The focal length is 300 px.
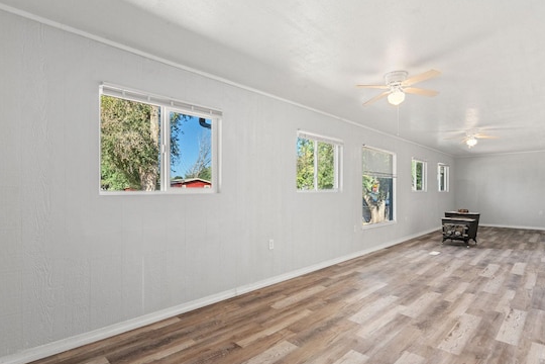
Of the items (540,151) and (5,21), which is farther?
(540,151)

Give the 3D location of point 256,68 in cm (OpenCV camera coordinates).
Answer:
(-16, -117, 314)

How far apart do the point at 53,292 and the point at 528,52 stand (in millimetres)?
4405

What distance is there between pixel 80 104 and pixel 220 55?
1.25 m

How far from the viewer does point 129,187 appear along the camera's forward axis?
9.17 ft

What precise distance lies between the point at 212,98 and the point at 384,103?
2.53 m

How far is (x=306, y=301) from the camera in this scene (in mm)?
3304

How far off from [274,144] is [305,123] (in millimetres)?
781

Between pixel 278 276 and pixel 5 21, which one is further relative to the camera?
pixel 278 276

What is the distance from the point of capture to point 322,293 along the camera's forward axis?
11.7ft

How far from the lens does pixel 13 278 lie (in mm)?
2142

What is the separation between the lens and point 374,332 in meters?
2.58

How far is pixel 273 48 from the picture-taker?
2.69m

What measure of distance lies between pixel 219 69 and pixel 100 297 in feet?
7.86

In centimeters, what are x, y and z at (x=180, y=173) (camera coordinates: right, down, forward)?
(-95, -9, 313)

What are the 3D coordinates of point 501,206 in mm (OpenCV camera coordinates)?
(7536, 817, 9672)

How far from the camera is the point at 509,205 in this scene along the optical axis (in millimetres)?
9521

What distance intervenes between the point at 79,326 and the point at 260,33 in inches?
108

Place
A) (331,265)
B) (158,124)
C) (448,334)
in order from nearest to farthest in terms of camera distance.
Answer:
(448,334)
(158,124)
(331,265)

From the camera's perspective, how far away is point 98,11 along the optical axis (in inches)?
86.9

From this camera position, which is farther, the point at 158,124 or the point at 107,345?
the point at 158,124

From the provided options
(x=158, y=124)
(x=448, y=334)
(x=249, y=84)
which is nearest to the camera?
(x=448, y=334)

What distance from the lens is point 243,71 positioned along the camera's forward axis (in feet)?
10.6
